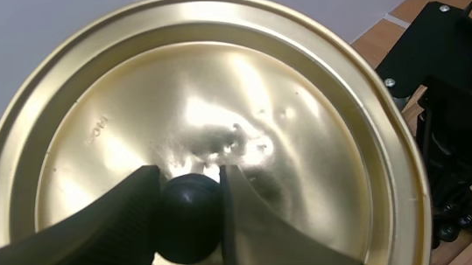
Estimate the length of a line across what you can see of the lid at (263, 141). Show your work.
Real size ≈ 16.3 cm
Edges: (6, 111), (419, 160)
Size in the image = sqrt((419 - 6)^2 + (160 - 111)^2) = 416 px
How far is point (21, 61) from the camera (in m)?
0.311
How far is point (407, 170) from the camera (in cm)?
12.7
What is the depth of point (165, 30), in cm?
14.5
